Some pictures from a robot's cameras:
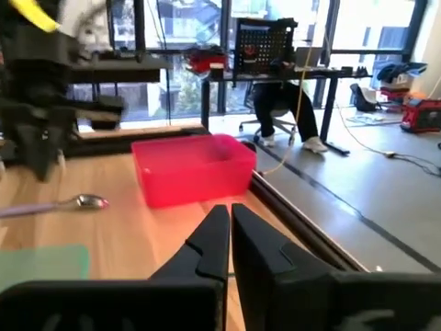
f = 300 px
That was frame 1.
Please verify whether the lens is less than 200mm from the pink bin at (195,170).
no
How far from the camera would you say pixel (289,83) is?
roughly 2871mm
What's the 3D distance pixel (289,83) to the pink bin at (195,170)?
roughly 2650mm
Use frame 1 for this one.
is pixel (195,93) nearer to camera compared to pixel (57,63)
no
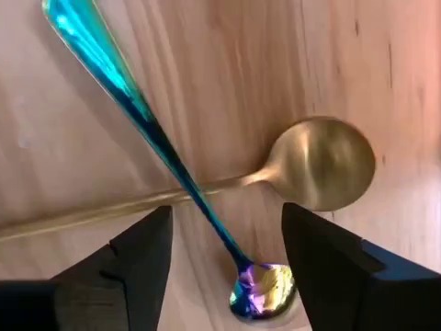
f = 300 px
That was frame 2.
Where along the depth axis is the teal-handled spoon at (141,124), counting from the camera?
roughly 111mm
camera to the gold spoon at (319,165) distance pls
roughly 120mm
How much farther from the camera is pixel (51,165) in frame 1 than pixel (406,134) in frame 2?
152mm
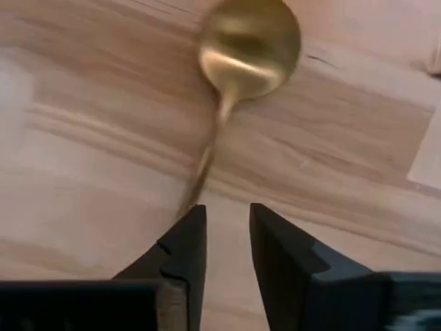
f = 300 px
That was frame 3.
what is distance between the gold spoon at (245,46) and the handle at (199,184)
roughly 60mm
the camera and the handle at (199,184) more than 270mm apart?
no
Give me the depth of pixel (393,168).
roughly 141mm
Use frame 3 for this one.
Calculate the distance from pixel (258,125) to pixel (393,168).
roughly 66mm
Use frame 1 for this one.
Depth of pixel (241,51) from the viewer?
roughly 2180mm
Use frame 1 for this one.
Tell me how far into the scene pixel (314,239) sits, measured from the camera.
roughly 375mm
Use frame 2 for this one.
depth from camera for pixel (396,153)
roughly 136mm
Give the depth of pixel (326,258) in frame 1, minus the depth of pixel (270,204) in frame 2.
221mm
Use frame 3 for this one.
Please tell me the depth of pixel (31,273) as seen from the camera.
roughly 132mm
